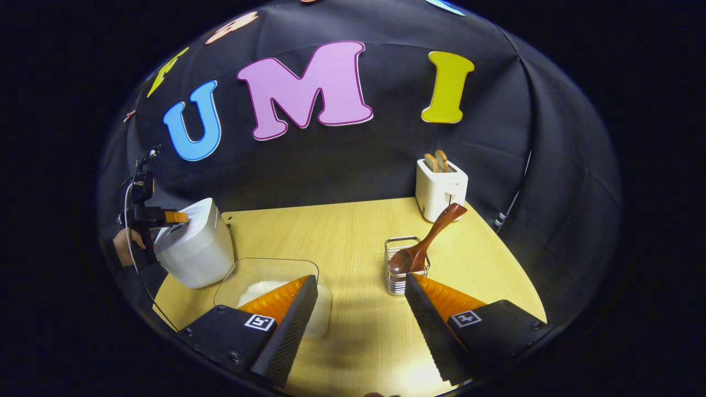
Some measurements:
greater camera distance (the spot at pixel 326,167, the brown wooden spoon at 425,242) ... the spot at pixel 326,167
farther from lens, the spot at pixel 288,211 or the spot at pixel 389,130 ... the spot at pixel 288,211
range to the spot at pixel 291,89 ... 35.4 cm
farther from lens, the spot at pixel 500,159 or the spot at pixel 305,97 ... the spot at pixel 500,159
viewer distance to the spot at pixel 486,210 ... 63.4 cm
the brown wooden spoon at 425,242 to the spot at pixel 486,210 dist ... 57.4 cm
